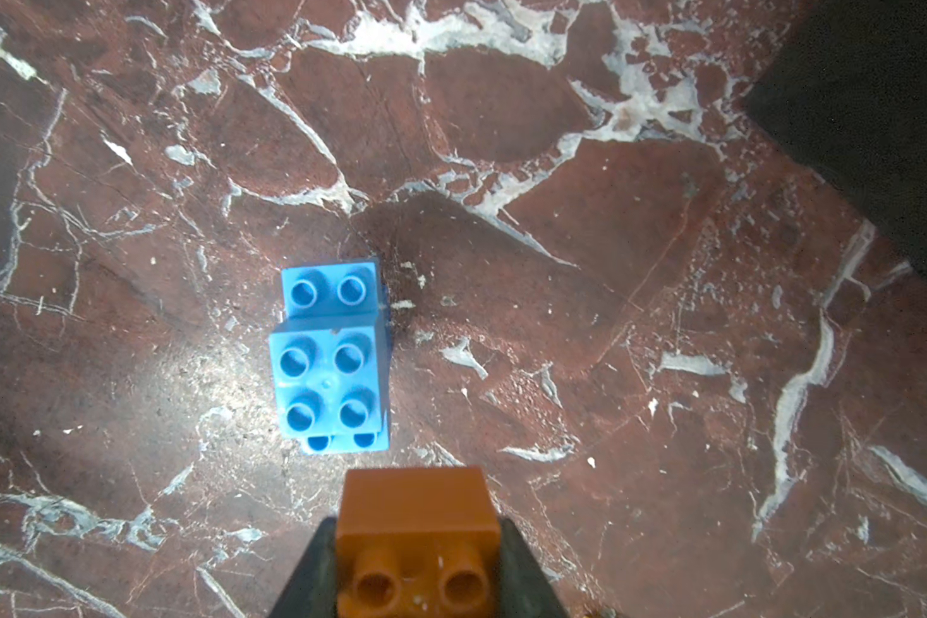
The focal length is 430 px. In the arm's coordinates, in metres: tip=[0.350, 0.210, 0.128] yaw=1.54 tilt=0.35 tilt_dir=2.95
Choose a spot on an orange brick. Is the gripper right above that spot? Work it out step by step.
Orange brick: at (418, 508)
Going straight down, the gripper lands at: (416, 538)
Error right in the picture ≈ 0.000 m
Error up in the picture ≈ 0.013 m
Picture right, in the arm's axes = (cos(yaw), sin(yaw)) = (cos(1.54), sin(1.54)) = (0.031, 1.000)
Picture up, in the arm's axes = (-sin(yaw), cos(yaw)) = (-1.000, 0.031)
Move = error right × picture right + error up × picture up = 0.000 × (0.031, 1.000) + 0.013 × (-1.000, 0.031) = (-0.013, 0.000) m
Goal = tip + move = (0.350, 0.210) + (-0.013, 0.000) = (0.337, 0.210) m
Length of the move = √((-0.013)² + 0.000²) = 0.013 m
Lined up (within 0.02 m)? 0.013 < 0.02, so yes
